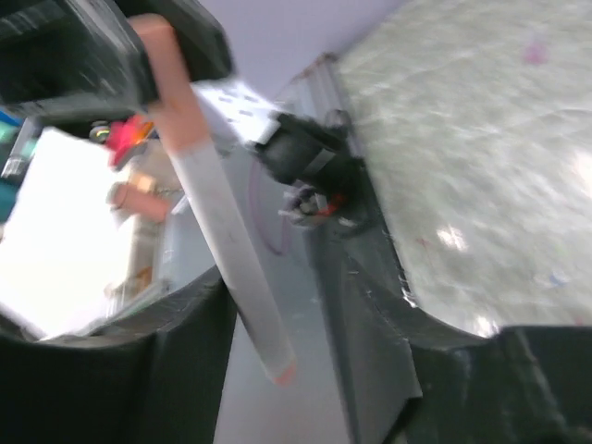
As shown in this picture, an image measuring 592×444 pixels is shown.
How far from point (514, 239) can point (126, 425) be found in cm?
38.4

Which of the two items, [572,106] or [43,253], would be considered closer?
[572,106]

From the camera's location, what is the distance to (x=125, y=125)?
1291 millimetres

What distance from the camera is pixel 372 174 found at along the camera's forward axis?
0.518 m

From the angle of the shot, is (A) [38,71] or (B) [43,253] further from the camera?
(B) [43,253]

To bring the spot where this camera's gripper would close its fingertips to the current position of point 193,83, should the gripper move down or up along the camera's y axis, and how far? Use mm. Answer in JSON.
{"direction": "up", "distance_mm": 51}

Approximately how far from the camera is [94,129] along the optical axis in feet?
4.218

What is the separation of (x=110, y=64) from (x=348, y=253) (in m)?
0.429

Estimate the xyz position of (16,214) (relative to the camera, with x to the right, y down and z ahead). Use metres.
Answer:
(-1.687, -0.035, 2.112)

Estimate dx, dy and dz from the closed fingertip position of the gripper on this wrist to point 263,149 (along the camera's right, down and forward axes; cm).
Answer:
(-4.4, -10.6, 30.0)

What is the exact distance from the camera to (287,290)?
0.542 meters

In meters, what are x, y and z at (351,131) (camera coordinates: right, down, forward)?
(0.078, -0.139, 0.574)

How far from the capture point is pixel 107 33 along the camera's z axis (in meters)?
0.078

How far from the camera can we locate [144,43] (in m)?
0.078

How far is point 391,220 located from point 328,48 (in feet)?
1.328

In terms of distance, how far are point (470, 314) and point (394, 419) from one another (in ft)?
1.101

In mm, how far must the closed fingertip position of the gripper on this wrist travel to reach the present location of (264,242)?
476

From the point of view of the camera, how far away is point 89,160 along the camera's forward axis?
248.0cm

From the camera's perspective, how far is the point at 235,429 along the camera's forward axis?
0.515 m

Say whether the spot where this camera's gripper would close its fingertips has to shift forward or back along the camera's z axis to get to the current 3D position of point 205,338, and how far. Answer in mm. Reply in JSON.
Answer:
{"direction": "back", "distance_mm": 53}

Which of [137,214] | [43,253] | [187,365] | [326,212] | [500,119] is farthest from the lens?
[43,253]

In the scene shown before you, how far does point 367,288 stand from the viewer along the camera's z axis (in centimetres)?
10.5

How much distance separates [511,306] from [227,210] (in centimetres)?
33.5

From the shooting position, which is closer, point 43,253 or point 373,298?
point 373,298

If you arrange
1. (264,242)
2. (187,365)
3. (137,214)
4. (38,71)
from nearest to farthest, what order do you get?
(187,365) → (38,71) → (264,242) → (137,214)

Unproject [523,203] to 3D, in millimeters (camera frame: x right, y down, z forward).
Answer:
(224, -16, 366)

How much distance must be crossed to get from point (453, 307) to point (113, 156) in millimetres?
1316
